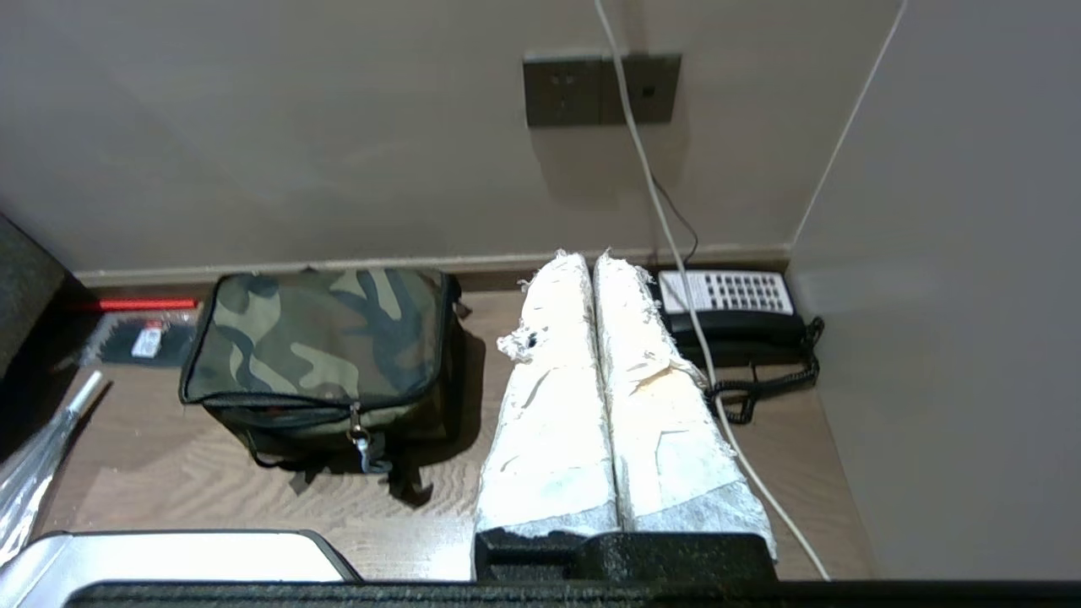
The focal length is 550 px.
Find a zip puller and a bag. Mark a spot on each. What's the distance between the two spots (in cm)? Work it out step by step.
Zip puller: pixel (369, 444), depth ~ 65.3 cm
Bag: pixel (324, 364), depth ~ 65.8 cm
Gap in the image plane ~ 11.1 cm
Depth gap = 65.8 - 65.3 = 0.5 cm
Distance = sqrt(gap in the image plane**2 + depth gap**2) = sqrt(11.1**2 + 0.5**2) = 11.1 cm
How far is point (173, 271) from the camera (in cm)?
88.6
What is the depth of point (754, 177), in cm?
74.7
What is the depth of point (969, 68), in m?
0.477
